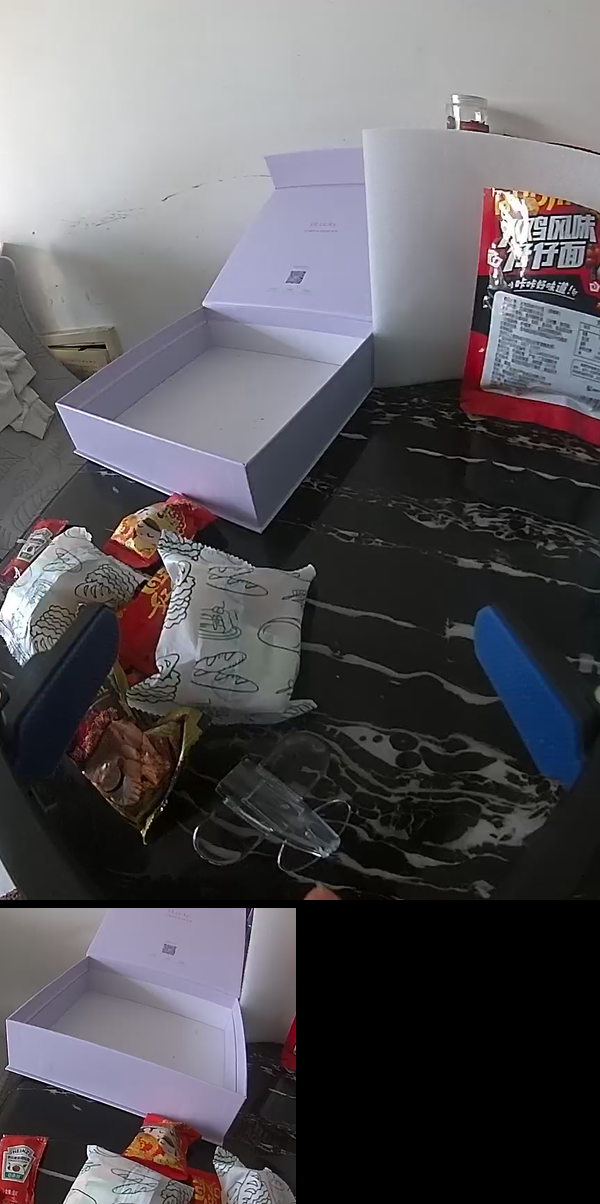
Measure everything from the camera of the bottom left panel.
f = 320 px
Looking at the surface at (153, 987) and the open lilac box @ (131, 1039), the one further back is the surface at (153, 987).
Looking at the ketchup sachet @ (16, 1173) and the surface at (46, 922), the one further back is the surface at (46, 922).
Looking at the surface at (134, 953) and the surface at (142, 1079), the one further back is the surface at (134, 953).
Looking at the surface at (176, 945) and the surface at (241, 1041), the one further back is the surface at (176, 945).
